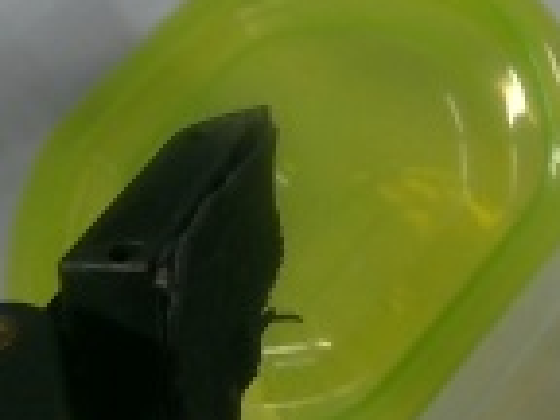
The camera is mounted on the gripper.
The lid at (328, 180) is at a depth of 6.0 inches.
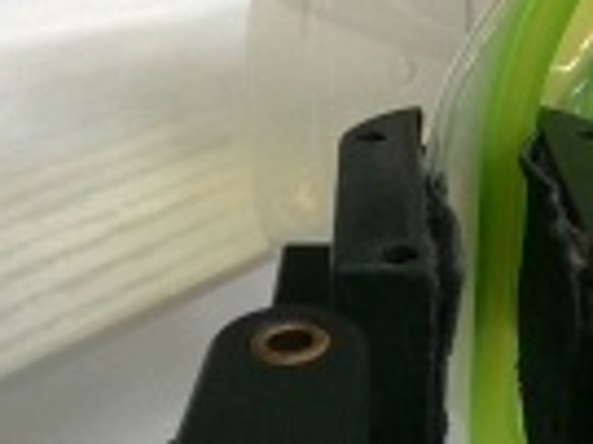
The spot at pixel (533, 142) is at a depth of 4.0 inches.
